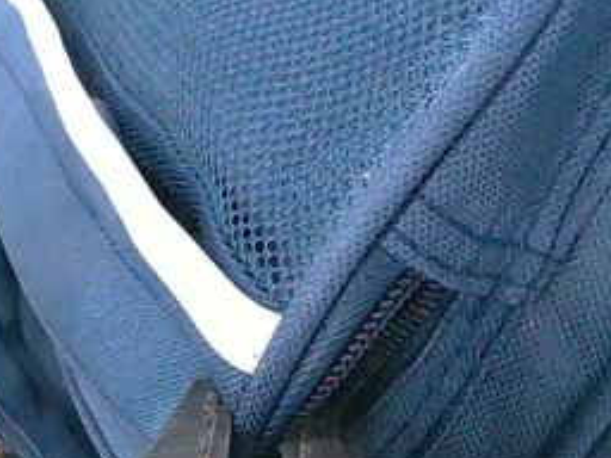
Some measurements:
- distance camera to the side zipper located at x=380, y=337: 12cm
- the spot at x=359, y=237 observed depth: 12cm
- dist the side zipper located at x=380, y=337 to the spot at x=559, y=25: 4cm
